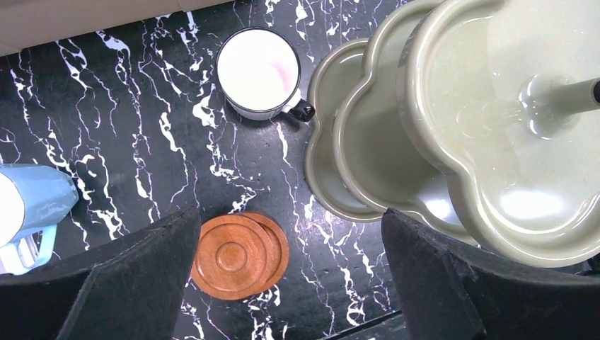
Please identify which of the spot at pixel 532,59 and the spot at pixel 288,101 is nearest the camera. the spot at pixel 532,59
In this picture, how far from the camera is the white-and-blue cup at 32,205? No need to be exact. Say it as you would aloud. thirty centimetres
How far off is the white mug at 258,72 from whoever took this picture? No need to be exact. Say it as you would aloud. thirty-two centimetres
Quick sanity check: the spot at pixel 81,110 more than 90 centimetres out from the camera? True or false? false
